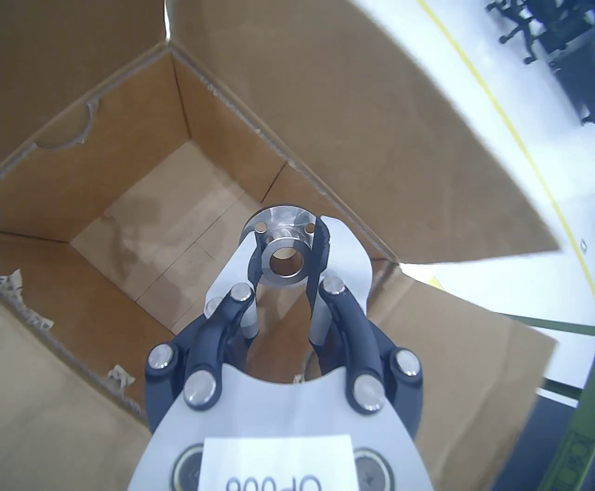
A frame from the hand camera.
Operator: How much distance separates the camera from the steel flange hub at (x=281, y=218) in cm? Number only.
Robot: 13.4
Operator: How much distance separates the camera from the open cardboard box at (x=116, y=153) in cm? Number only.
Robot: 24.7
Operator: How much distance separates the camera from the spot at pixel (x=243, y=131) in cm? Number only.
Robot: 24.1
